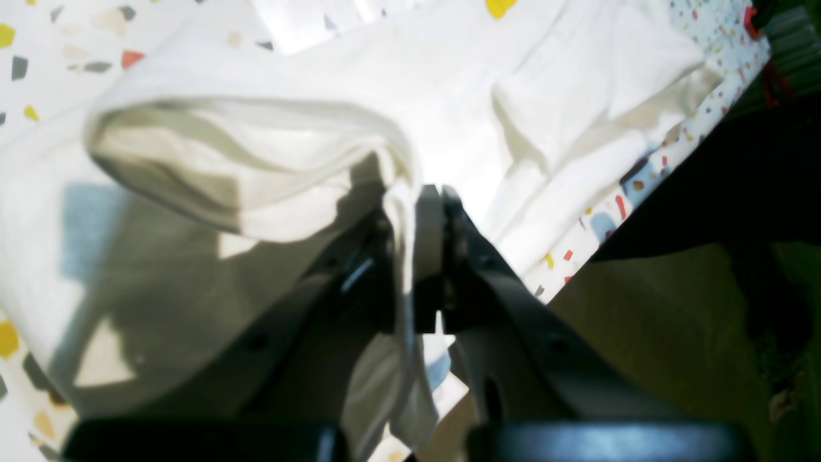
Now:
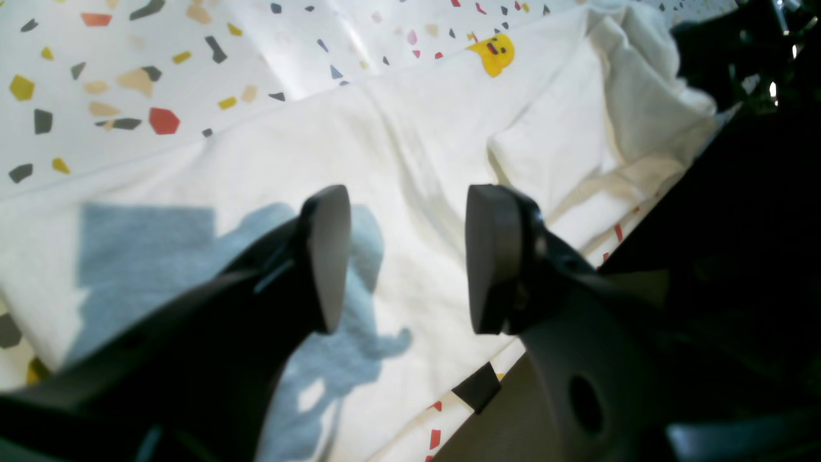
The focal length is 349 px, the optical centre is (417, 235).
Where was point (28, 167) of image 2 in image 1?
[3, 116]
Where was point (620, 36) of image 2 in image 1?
out of view
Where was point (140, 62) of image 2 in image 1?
[116, 3]
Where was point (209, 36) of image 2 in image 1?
out of view
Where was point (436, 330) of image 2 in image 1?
hidden
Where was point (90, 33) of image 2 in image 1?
out of view
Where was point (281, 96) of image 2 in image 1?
[270, 39]
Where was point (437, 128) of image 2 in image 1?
[439, 73]
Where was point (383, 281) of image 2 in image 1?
hidden
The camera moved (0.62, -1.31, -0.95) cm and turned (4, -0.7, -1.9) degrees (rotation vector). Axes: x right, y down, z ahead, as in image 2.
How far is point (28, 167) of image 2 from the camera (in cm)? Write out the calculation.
Same point in image 1: (3, 116)
Lens distortion: too large to triangulate
Depth ~ 14.4 cm
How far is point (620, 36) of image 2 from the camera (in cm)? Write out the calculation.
Same point in image 1: out of view, so can't triangulate
Depth ~ 32.0 cm
